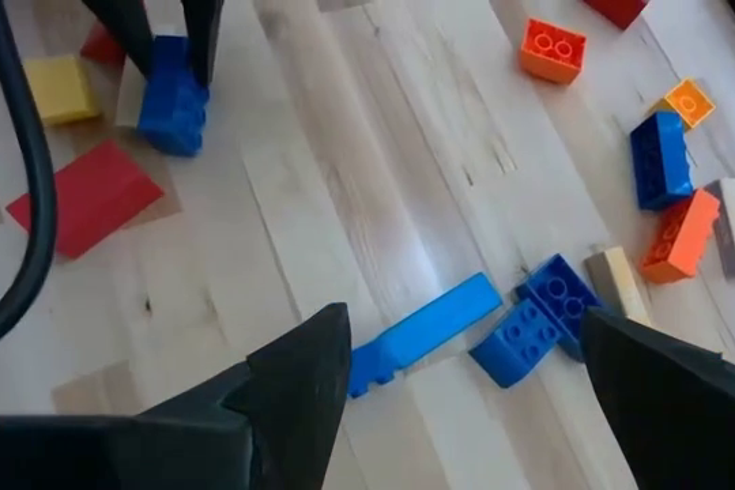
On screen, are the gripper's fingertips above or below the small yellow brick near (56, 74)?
below
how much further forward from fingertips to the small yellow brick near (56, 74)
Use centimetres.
roughly 18.1 centimeters
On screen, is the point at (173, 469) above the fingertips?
no
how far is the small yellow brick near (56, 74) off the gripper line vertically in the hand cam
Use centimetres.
up 6.0 centimeters
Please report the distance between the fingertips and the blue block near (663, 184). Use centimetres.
roughly 25.8 centimeters
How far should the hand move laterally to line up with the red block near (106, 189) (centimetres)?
left 18.8 centimeters
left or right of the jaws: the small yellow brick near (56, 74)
left
